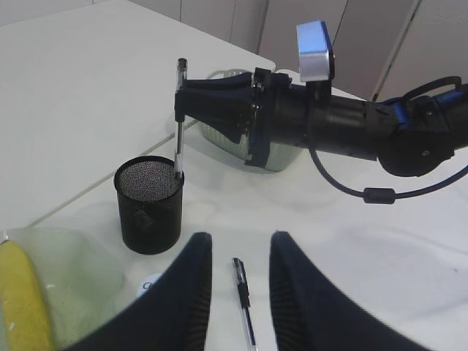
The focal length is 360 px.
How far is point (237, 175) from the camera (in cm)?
61.5
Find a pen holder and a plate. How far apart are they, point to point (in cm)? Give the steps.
Pen holder: at (150, 205), depth ≈ 41.4 cm
Plate: at (81, 271), depth ≈ 41.3 cm
Difference across the image ≈ 10.8 cm
Depth difference = 41.4 - 41.3 = 0.1 cm
Total distance = √(difference across the image² + depth difference²) = √(10.8² + 0.1²) = 10.8 cm
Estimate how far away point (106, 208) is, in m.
0.52
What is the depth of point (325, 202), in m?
0.59
